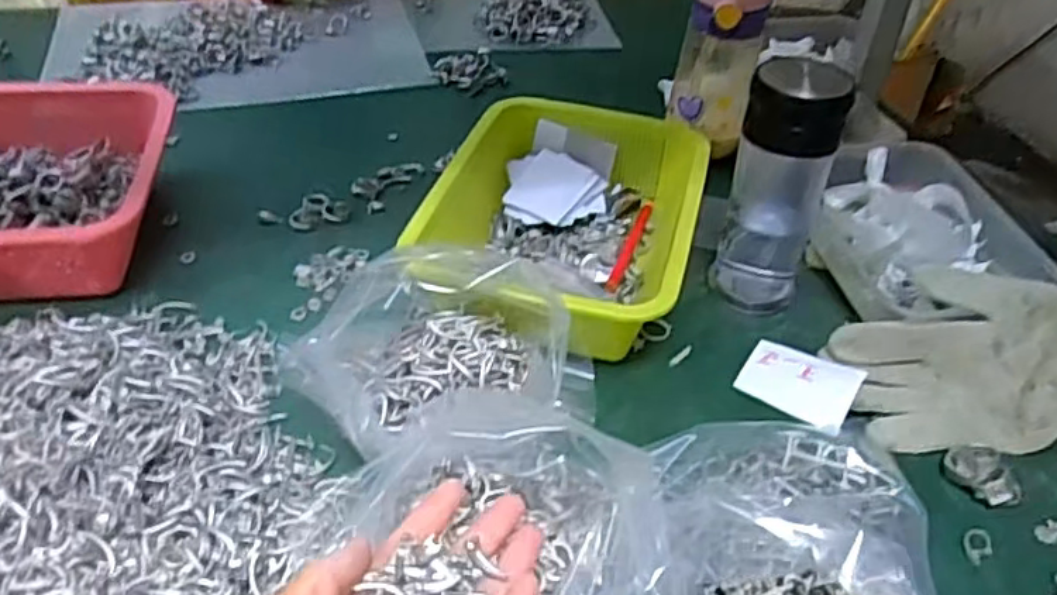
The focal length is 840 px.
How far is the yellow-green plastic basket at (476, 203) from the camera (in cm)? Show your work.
Endpoints: (449, 161), (678, 300)
True span ≈ 21.4 cm
Span in pixels = √((678 - 449)² + (300 - 161)²) = 268 px
Distance from the camera = focal length × true span / span in pixels = 840 × 21.4 / 268 = 67.1 cm
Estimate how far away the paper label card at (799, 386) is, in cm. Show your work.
Endpoints: (747, 357), (852, 403)
True span ≈ 8.0 cm
Span in pixels = √((852 - 747)² + (403 - 357)²) = 115 px
Distance from the camera = focal length × true span / span in pixels = 840 × 8.0 / 115 = 58.4 cm
